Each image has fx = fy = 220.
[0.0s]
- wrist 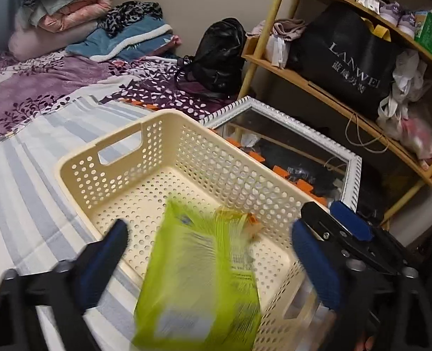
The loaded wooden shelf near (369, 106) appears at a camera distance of 51.1 cm.
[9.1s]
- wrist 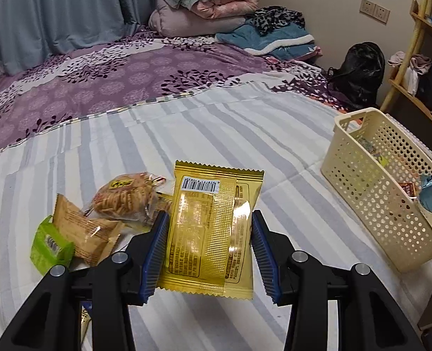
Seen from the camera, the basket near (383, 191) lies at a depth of 23.9 cm.
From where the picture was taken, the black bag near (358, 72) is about 73.4 cm away.
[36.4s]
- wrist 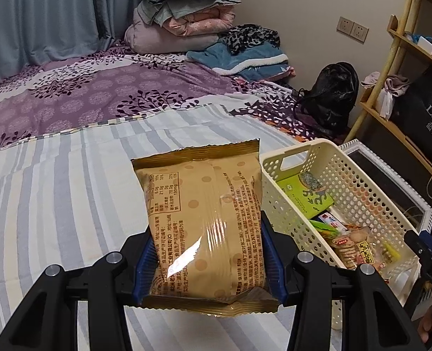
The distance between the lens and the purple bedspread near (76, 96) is 68.6 cm.
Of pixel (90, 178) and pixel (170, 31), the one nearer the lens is pixel (90, 178).
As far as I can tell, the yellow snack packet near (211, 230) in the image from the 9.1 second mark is 11.3 cm from the camera.
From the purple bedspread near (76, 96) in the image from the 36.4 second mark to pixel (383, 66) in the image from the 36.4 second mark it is 135.3 cm.
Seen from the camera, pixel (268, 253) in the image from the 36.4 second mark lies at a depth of 8.8 cm.
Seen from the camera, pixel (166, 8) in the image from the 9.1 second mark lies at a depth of 100.9 cm.
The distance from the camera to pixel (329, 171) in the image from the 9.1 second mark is 33.6 cm.
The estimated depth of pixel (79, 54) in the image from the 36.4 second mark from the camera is 99.0 cm.
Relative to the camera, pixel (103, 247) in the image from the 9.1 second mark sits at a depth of 22.8 cm.
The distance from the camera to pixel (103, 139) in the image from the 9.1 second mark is 40.2 cm.
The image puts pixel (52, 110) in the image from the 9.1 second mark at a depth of 56.1 cm.
